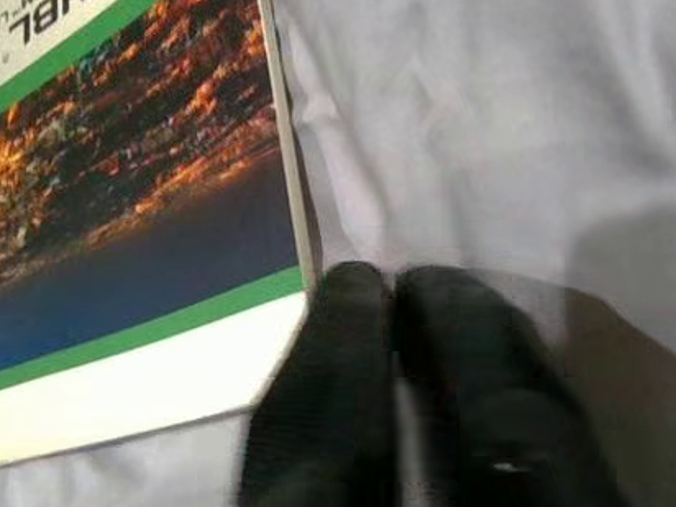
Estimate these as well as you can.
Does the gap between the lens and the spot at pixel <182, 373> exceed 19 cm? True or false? false
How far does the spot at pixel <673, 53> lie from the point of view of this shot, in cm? I'd estimate 9.0 cm.
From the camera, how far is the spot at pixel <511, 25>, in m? I'd say 0.104 m.
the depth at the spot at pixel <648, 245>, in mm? The camera is 90 mm from the spot at pixel <648, 245>.
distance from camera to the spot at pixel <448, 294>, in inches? 3.8 in from the camera.
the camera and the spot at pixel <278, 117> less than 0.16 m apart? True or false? true
